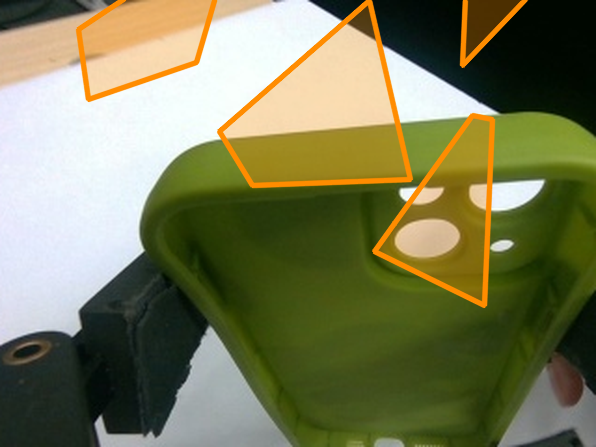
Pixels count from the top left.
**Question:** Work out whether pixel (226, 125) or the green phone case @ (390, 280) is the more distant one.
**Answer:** pixel (226, 125)

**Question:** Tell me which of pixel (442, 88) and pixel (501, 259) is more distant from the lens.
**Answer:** pixel (442, 88)

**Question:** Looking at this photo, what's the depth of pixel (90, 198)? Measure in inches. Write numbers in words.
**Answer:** ten inches

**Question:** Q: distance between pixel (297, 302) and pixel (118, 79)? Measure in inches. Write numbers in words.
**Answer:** twelve inches

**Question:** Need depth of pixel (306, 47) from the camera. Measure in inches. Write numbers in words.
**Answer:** sixteen inches

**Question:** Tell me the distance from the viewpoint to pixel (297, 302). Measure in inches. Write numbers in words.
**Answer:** three inches

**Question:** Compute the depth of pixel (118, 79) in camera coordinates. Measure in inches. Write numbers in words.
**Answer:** thirteen inches

